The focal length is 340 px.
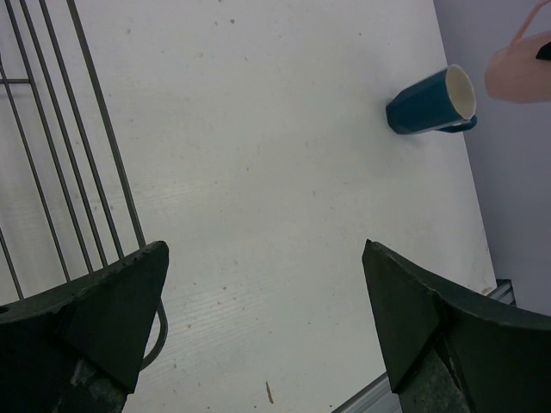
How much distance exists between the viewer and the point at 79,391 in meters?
0.085

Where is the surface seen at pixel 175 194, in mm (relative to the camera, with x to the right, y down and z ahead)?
(-104, -14, 330)

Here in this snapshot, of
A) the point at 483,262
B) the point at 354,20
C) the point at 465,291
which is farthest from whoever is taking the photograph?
the point at 483,262

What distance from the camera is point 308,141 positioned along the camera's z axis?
445mm

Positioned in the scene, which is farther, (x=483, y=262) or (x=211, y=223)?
(x=483, y=262)

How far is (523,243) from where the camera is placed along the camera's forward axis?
0.712 m

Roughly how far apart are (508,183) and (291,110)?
1.832 feet

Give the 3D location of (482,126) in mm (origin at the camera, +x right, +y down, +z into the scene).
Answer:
(447, -184, 737)

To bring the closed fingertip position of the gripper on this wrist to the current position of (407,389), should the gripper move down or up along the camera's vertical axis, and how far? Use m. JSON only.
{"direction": "down", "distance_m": 0.028}

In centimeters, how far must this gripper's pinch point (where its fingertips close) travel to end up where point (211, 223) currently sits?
21.1

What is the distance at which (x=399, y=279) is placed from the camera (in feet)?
0.335

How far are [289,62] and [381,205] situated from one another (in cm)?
24.8

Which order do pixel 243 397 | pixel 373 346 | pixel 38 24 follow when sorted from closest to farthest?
pixel 38 24 → pixel 243 397 → pixel 373 346

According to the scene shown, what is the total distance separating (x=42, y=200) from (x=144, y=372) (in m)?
0.168

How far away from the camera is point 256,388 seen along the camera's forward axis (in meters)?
0.353

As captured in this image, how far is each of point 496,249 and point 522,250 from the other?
1.96 inches

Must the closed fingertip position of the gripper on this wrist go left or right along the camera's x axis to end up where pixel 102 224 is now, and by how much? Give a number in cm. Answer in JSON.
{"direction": "left", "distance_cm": 14.7}

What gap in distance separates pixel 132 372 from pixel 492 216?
0.829 m

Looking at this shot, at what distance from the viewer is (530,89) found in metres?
0.400

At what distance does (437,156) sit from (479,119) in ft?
0.663

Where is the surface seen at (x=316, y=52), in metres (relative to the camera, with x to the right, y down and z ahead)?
(0.051, -0.225, 0.478)

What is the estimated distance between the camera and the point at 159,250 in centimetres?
14.1

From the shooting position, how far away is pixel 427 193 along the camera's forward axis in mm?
596

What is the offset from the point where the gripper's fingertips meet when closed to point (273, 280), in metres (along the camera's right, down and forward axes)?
(-0.001, 0.057, 0.235)

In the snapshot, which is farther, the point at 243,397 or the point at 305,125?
the point at 305,125

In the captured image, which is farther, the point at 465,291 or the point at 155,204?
the point at 155,204

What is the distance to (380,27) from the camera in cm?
58.4
